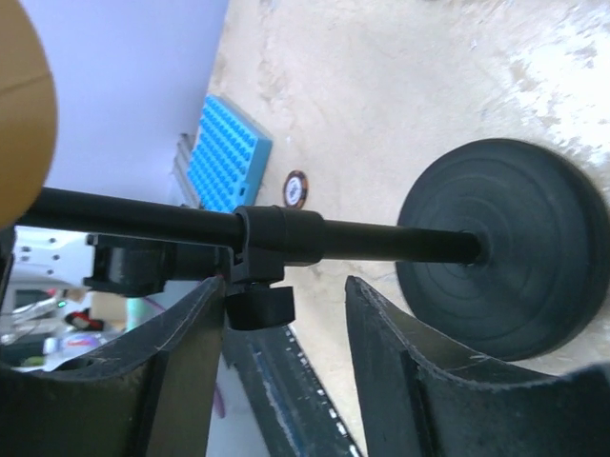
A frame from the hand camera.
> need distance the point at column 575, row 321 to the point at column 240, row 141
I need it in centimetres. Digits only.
37.2
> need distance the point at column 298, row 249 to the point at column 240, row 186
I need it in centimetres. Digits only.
32.4
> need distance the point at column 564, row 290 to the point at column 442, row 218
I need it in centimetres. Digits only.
7.3
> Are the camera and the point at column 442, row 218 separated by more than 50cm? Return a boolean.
false
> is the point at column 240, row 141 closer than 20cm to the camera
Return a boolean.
false
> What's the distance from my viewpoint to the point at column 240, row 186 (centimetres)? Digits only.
45.8
